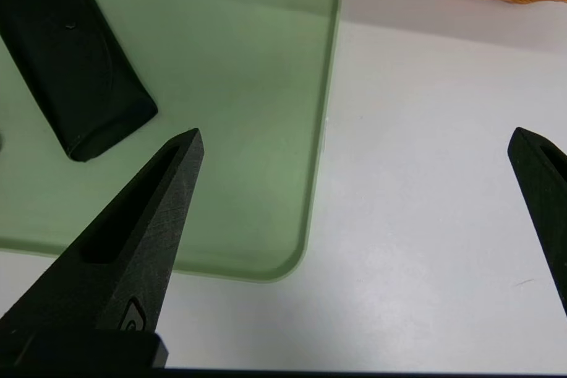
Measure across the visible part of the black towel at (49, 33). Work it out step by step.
Physical size: about 7.2 cm
Endpoints: (11, 55), (98, 7)
Size in pixels = sqrt((98 - 11)^2 + (55 - 7)^2) = 99 px
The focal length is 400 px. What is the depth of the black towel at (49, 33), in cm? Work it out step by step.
Depth = focal length * physical size / size in pixels = 400 * 7.2 / 99 = 29.1 cm
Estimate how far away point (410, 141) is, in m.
0.35
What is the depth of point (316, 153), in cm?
34.4
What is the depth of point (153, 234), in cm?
8.0
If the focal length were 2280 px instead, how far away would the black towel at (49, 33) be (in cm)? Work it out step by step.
Depth = focal length * physical size / size in pixels = 2280 * 7.2 / 99 = 165.8 cm
